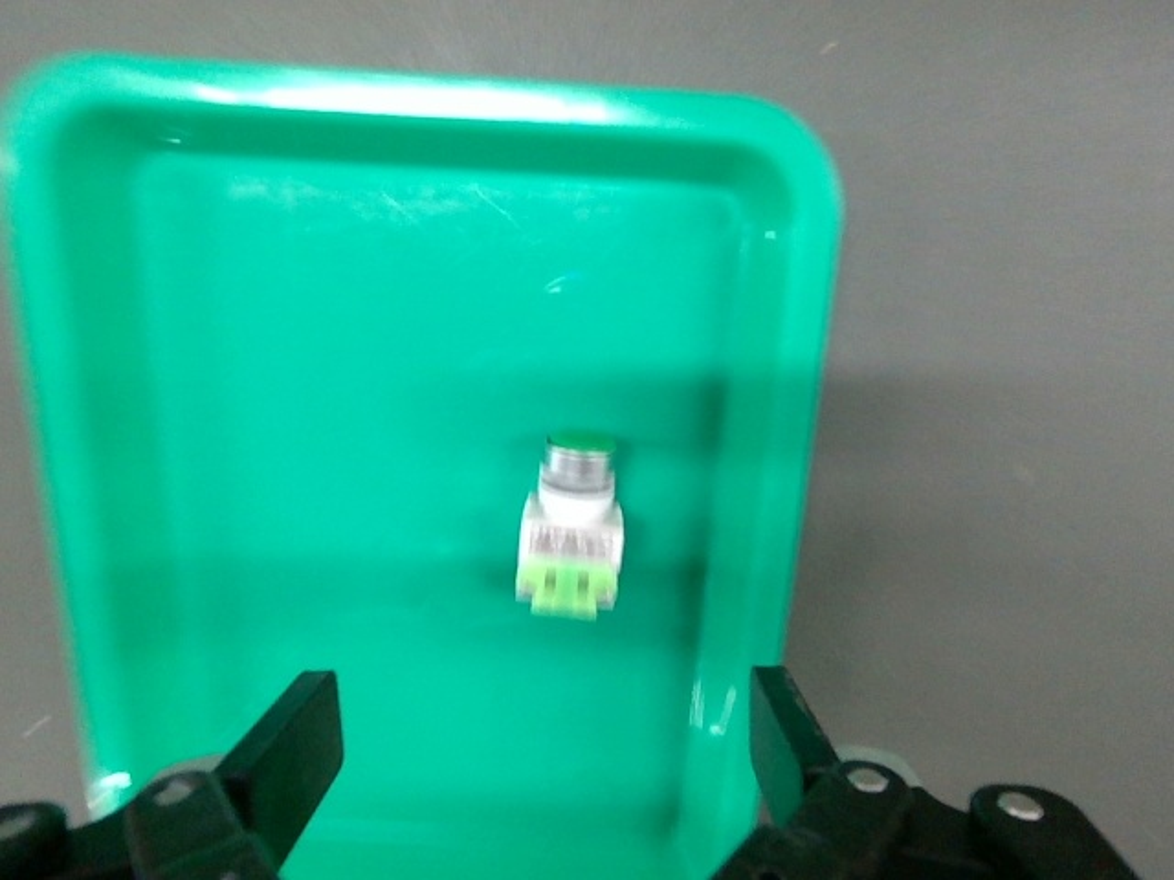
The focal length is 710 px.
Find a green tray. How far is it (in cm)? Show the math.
Position in the image: (320, 297)
Edges: (40, 457), (800, 504)
Size in the image = √((800 - 40)² + (504 - 457)²) = 761 px
Physical size ≈ 26.4 cm
Distance from the camera = focal length · physical size / size in the image = 710 · 26.4 / 761 = 24.6 cm
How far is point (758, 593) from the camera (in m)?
0.26
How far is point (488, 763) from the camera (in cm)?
31.3
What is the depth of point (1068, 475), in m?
0.28
